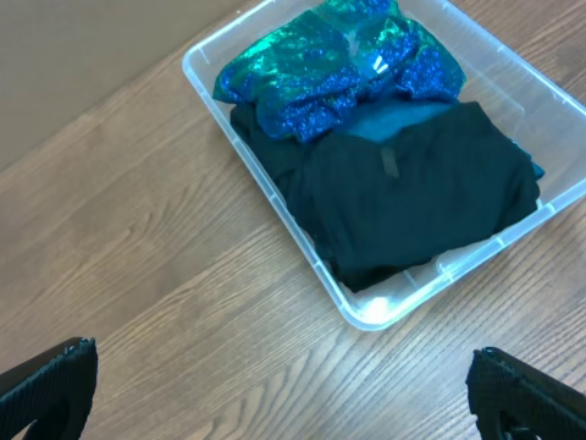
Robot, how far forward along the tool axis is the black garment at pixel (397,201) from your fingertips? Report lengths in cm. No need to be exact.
25
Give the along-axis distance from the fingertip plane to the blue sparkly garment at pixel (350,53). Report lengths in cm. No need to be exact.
37
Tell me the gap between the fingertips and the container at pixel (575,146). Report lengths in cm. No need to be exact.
39
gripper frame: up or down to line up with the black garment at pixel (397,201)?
down
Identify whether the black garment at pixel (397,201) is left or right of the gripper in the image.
right
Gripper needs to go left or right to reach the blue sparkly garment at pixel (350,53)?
right
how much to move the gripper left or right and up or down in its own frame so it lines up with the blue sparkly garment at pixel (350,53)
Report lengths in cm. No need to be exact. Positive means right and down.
[7, -5]
